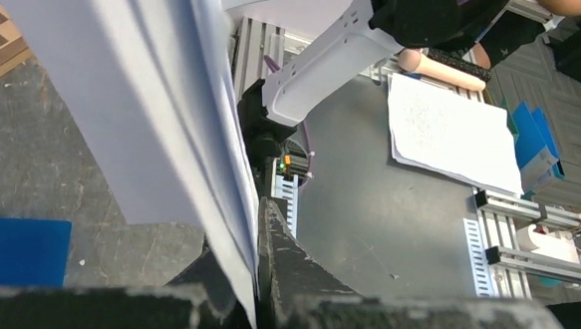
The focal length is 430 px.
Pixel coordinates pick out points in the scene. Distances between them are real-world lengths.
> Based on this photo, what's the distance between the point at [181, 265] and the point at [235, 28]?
479 millimeters.
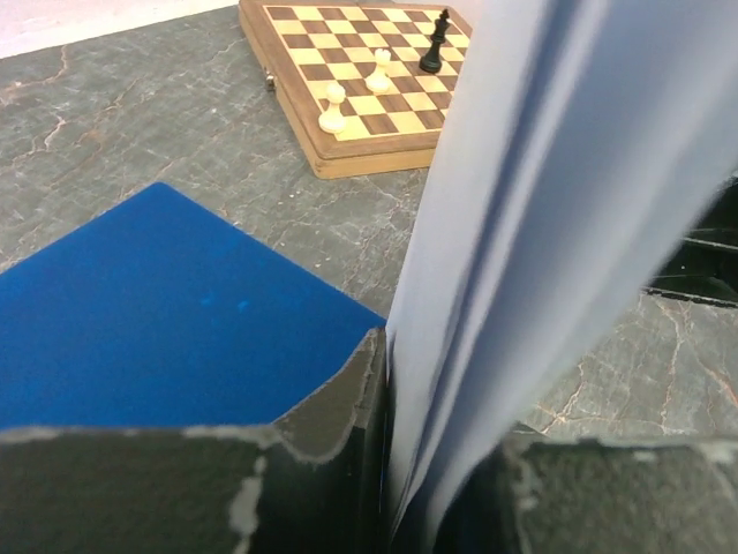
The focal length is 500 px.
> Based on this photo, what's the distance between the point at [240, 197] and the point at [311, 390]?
180 millimeters.
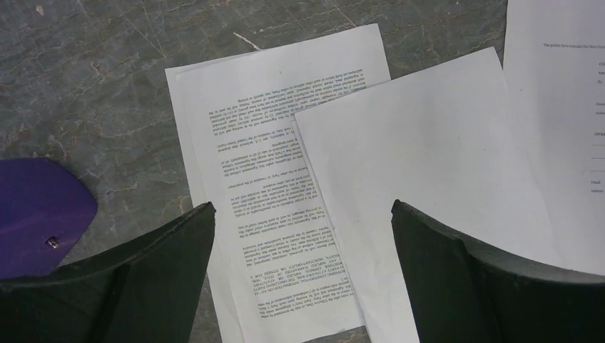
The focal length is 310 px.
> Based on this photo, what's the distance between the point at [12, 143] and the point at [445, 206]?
452 millimeters.
